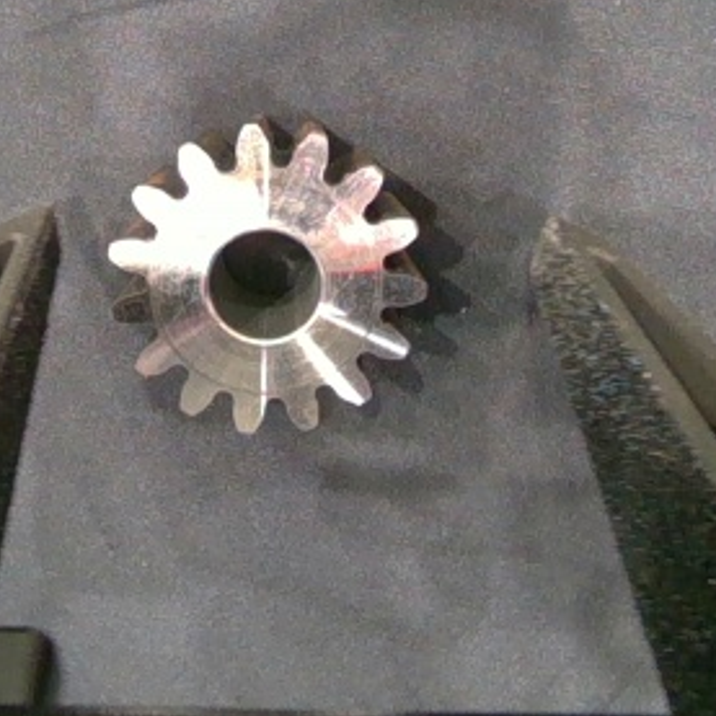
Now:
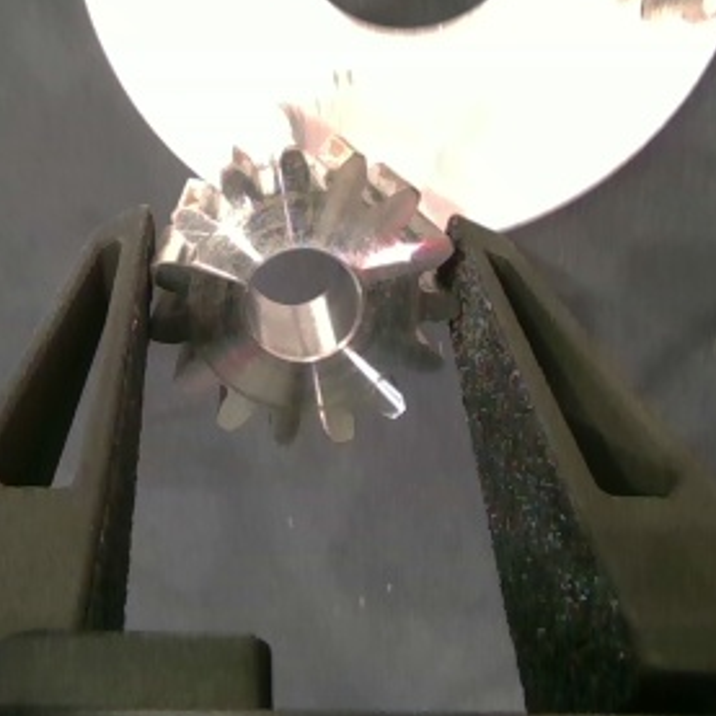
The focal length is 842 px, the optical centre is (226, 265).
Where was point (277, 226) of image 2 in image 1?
moved
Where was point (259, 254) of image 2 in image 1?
moved
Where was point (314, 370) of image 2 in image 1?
moved
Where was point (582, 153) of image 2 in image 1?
out of view
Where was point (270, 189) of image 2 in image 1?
moved
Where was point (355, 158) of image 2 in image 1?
moved
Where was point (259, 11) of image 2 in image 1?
out of view
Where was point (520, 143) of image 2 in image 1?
out of view
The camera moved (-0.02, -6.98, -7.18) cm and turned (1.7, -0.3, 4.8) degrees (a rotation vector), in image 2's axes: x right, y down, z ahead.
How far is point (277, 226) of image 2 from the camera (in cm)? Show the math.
In image 1: it moved, so can't triangulate
Depth ≈ 10.9 cm
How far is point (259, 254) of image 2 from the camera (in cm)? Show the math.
In image 1: it moved, so can't triangulate
Depth ≈ 11.0 cm
